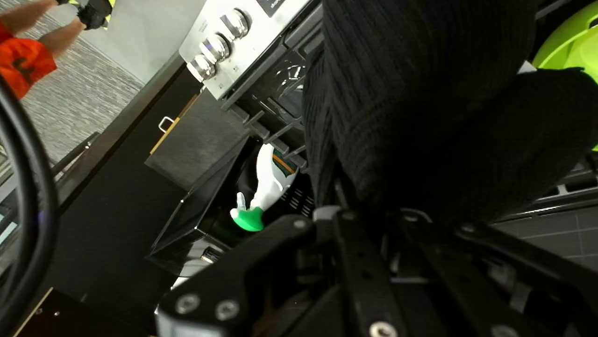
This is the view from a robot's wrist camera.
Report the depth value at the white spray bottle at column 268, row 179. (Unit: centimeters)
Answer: 80.1 centimeters
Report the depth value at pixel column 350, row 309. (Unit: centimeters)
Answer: 7.7 centimeters
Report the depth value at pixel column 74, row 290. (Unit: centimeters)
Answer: 98.6 centimeters
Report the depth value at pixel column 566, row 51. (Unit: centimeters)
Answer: 36.5 centimeters
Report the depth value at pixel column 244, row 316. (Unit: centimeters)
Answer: 8.5 centimeters
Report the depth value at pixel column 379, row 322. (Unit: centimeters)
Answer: 7.1 centimeters
